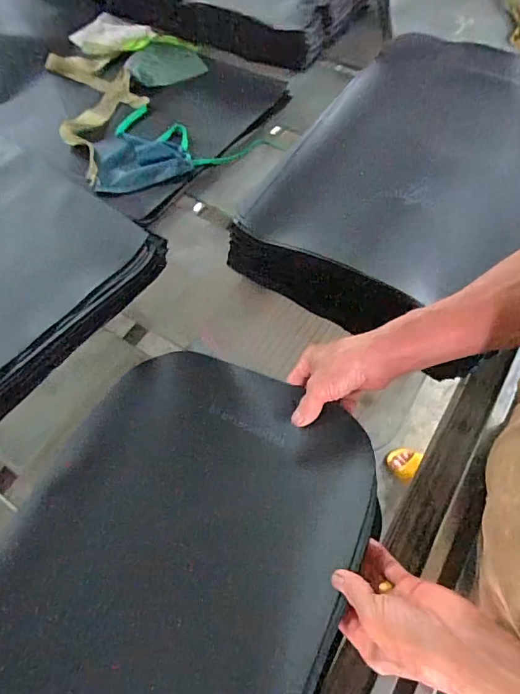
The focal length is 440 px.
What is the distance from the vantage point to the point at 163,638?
40.5cm

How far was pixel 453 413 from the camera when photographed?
0.501m

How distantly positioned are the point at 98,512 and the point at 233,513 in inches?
5.65

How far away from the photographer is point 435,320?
381mm

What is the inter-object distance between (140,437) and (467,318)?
35.8 cm

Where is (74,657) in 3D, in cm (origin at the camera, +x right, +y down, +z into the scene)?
(-16.5, 27.6, 39.5)

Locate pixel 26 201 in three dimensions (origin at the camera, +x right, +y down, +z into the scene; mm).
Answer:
(-328, -205, 622)

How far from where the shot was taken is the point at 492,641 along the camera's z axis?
0.932ft

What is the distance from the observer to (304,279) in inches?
20.70

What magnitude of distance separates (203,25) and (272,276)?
0.682 m

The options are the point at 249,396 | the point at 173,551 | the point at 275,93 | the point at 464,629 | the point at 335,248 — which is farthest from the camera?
the point at 275,93

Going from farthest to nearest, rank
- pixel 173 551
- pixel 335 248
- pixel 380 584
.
1. pixel 335 248
2. pixel 173 551
3. pixel 380 584

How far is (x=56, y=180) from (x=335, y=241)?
0.405 meters

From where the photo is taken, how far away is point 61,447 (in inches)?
19.63

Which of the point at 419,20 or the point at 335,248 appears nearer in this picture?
the point at 335,248

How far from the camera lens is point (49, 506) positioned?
46.9cm

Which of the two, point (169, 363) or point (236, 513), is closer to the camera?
point (236, 513)

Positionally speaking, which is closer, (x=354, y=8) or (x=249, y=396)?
(x=249, y=396)

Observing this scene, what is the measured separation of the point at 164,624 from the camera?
0.410 meters

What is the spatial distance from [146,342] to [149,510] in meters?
0.202

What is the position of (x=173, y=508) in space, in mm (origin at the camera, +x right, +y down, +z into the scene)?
(-92, 170, 467)

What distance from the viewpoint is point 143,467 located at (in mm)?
488

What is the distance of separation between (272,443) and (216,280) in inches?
9.91
